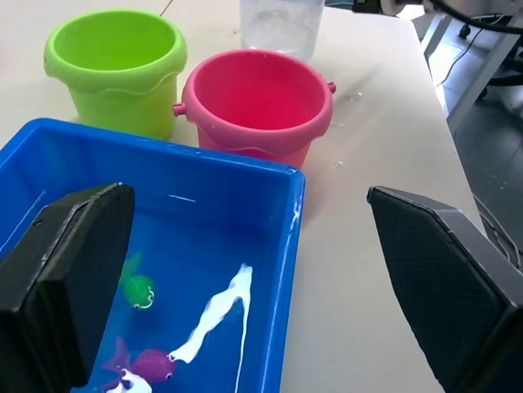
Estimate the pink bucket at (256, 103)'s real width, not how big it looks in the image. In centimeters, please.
Somewhere near 10.4 centimeters.
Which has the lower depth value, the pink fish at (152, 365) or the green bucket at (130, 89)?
Pretty sure it's the pink fish.
